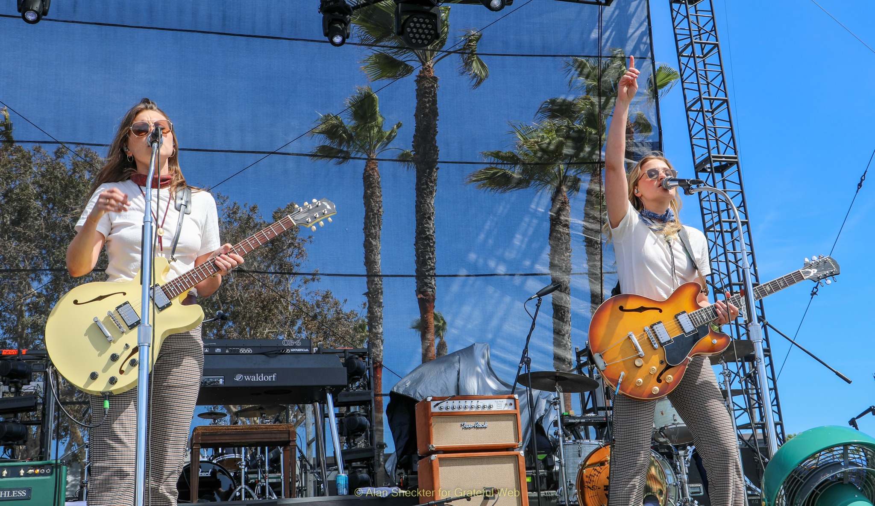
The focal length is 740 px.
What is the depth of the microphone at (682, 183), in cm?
299.2
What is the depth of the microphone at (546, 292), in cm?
414.1
